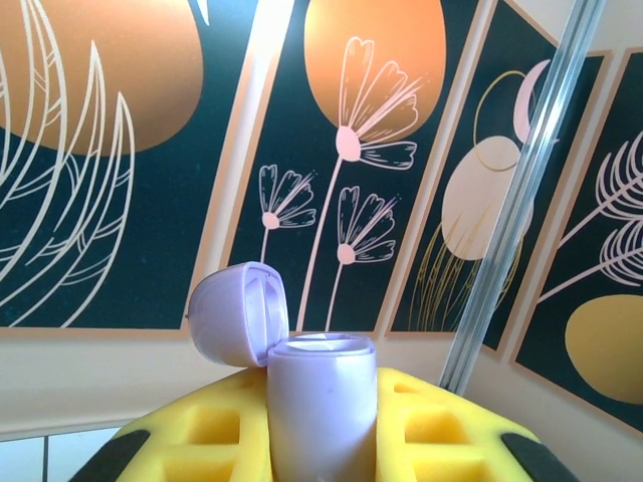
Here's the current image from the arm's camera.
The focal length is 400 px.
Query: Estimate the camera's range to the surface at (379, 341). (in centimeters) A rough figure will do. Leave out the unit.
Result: 74
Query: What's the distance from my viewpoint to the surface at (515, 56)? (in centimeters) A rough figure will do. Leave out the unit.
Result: 72
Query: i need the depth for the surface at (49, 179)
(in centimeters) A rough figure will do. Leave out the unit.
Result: 40
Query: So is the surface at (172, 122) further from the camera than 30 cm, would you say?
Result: yep
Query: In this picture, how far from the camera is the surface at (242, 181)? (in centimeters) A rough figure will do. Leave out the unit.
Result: 51
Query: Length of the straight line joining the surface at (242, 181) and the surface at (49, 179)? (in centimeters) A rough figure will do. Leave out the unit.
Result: 21
